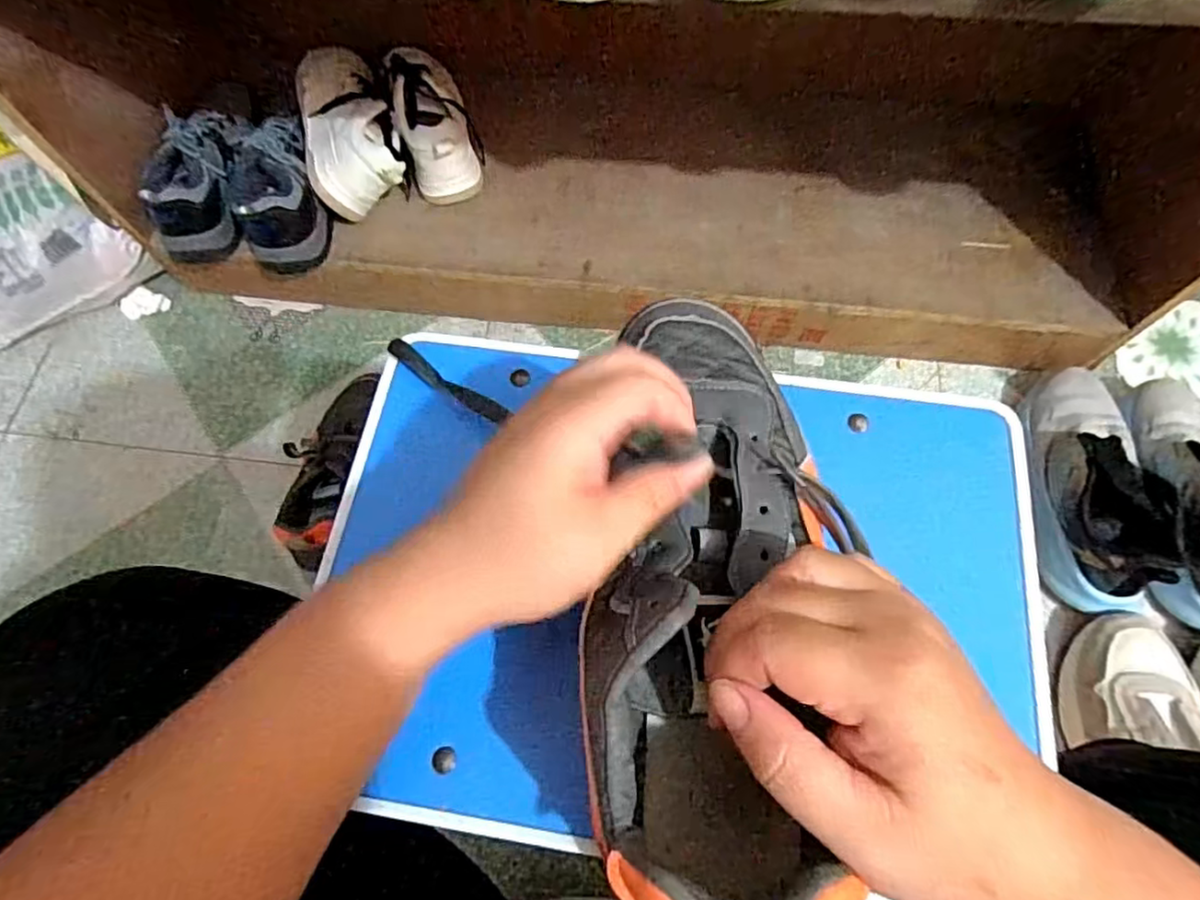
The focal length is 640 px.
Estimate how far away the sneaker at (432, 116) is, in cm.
82.9
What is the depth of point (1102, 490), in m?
0.674
